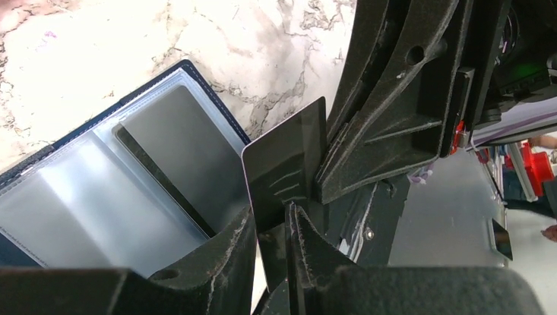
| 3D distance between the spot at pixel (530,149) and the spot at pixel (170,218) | 147.9cm |
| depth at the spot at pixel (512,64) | 24.9cm |
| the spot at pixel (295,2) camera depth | 34.5cm |
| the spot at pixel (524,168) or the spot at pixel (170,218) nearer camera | The spot at pixel (170,218) |
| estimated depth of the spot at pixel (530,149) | 123.4cm |
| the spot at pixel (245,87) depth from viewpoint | 26.1cm |
